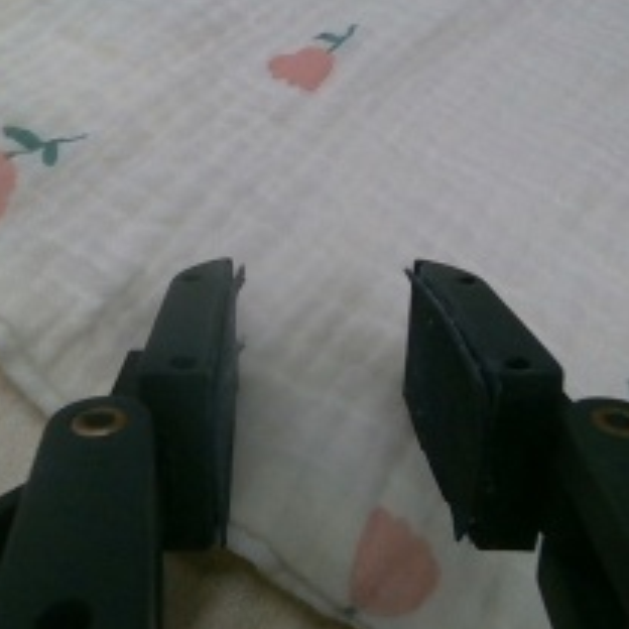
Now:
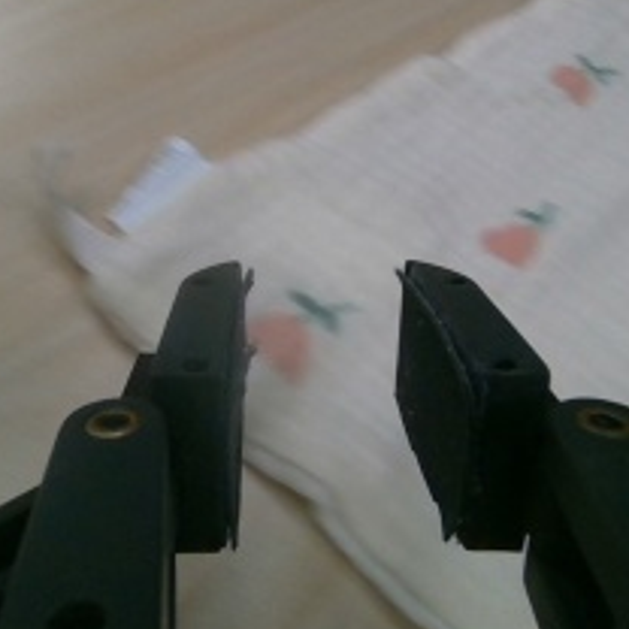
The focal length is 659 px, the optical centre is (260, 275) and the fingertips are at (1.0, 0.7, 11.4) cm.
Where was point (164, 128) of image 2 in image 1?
out of view
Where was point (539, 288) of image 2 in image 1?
[333, 111]
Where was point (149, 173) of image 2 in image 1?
out of view
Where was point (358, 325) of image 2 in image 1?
[86, 154]
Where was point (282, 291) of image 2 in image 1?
out of view
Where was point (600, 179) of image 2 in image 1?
[422, 4]
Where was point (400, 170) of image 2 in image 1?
out of view
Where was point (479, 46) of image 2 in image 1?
out of view
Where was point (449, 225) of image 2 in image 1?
[224, 51]
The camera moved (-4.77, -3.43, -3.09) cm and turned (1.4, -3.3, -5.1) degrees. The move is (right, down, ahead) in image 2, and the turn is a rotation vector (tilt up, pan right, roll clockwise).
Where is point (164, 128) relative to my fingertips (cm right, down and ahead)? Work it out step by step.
Same point in image 1: out of view, so can't triangulate
Estimated depth ≈ 18.5 cm
Right of the camera = (x - centre x) * depth / focal length = (164 - 260) * 18.5 / 659 = -2.7 cm
Down from the camera = (y - centre y) * depth / focal length = (128 - 275) * 18.5 / 659 = -4.1 cm
Offset = (right, down, depth) - fingertips = (-2.7, -4.1, 18.5) - (1.0, 0.7, 11.4) = (-3.7, -4.8, 7.1) cm
Would closing now pinch that exact spot? no
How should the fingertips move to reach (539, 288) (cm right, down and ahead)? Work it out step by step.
Same point in image 1: (333, 111)
Lens distortion: small
Corrected for the turn = (333, 111) rotated by (-1.4, 3.3, 5.1) degrees = (385, 135)
Shift in x = 385 - 539 = -154 px
Pixels from centre = 385 - 260 = 125 px
Depth = (focal length * move right - pixels from centre * move ahead) / shift = (659 * (-4.77) - 125 * (-3.09)) / (-154) = (-3143.43 - (-386.25)) / (-154) = -2757.18 / (-154) = 17.9 cm
Right of the camera = (x - centre x) * depth / focal length = (539 - 260) * 17.9 / 659 = 7.6 cm
Down from the camera = (y - centre y) * depth / focal length = (288 - 275) * 17.9 / 659 = 0.4 cm
Offset = (right, down, depth) - fingertips = (7.6, 0.4, 17.9) - (1.0, 0.7, 11.4) = (6.6, -0.3, 6.5) cm
Would closing now pinch that exact spot? no
